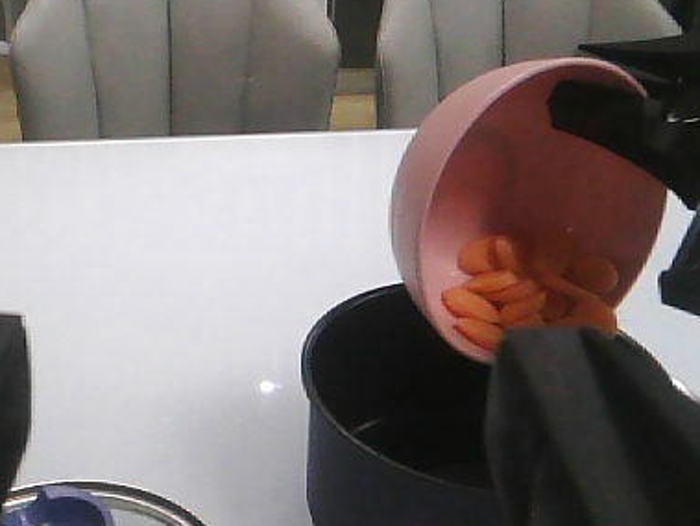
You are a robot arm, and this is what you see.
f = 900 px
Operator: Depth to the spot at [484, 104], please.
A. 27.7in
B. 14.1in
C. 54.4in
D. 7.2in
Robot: B.
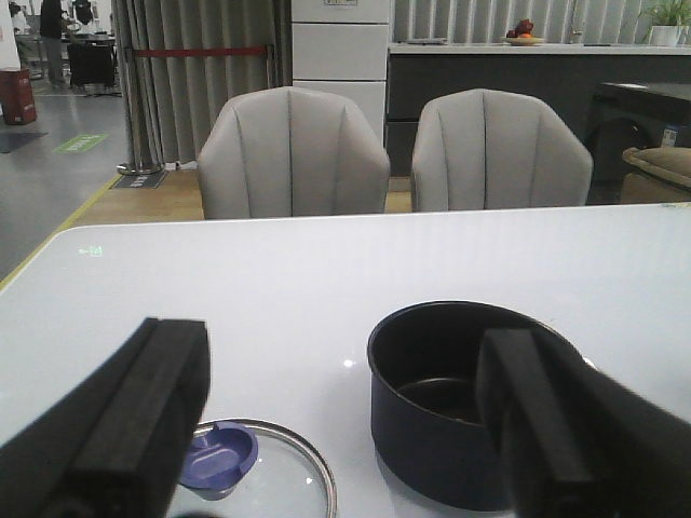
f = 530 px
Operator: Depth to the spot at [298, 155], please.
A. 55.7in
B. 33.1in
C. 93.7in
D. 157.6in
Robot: A.
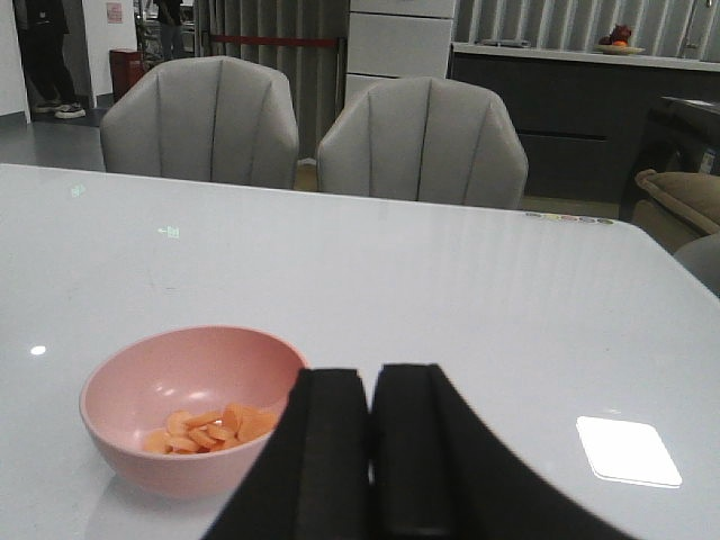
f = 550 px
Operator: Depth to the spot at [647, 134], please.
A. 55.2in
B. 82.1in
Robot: B.
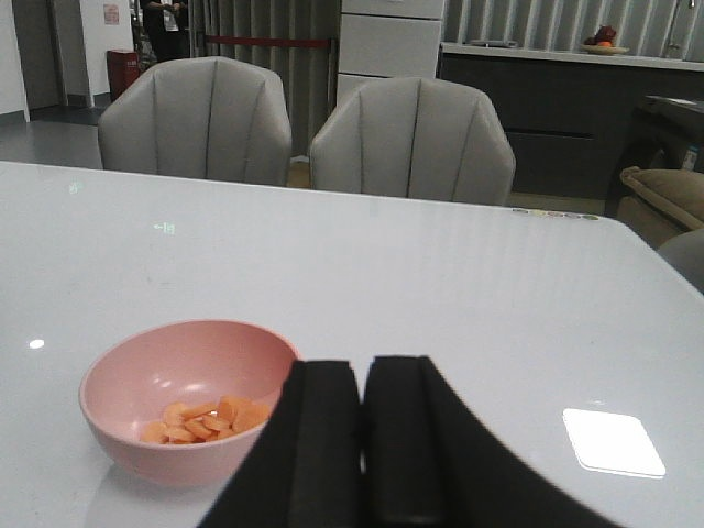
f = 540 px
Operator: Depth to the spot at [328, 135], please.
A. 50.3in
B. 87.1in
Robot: A.
